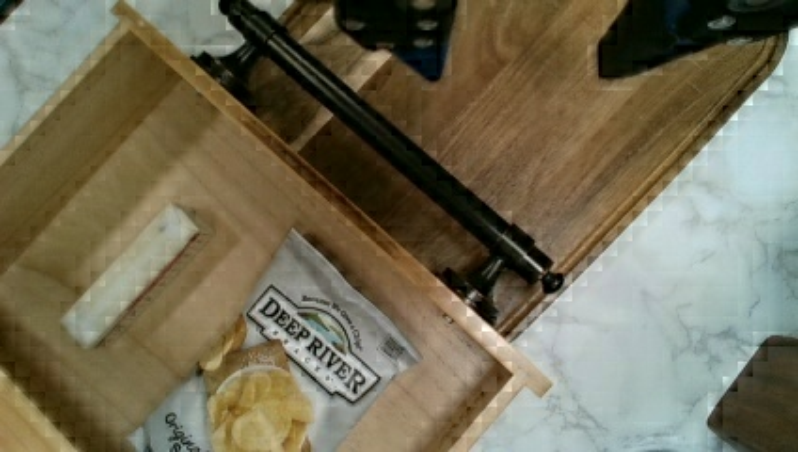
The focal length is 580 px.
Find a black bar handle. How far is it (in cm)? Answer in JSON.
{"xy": [396, 157], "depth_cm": 38.7}
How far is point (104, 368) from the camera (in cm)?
42.6
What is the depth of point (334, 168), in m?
0.462
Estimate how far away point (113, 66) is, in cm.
39.6
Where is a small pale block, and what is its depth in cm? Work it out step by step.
Location: (132, 277)
Edge pixels: (73, 336), (187, 216)
Size in the image = √((187 − 73)² + (336 − 216)²) = 166 px
True size ≈ 11.4 cm
Distance = focal length × true size / size in the image = 580 × 11.4 / 166 = 39.8 cm
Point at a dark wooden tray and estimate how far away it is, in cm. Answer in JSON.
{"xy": [565, 142], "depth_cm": 45.1}
